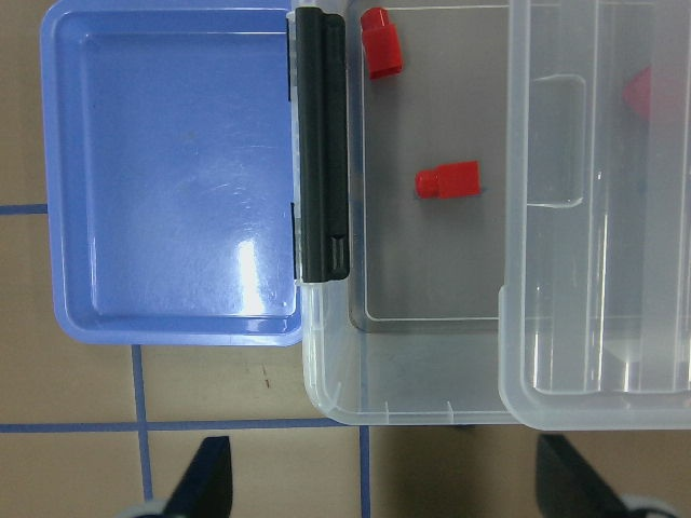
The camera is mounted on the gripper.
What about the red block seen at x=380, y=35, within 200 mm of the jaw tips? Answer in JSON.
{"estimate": false}

